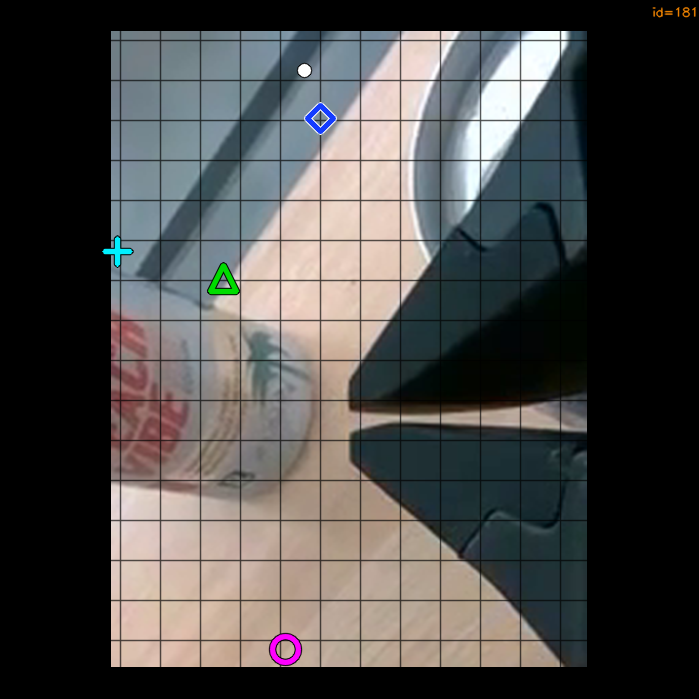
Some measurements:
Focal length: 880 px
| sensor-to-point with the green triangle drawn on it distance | 171 cm |
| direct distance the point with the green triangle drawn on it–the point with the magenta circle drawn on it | 149 cm |
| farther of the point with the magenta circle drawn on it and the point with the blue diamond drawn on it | The point with the blue diamond drawn on it |
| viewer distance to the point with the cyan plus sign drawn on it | 190 cm |
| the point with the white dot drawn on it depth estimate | 170 cm |
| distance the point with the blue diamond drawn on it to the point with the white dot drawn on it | 11 cm |
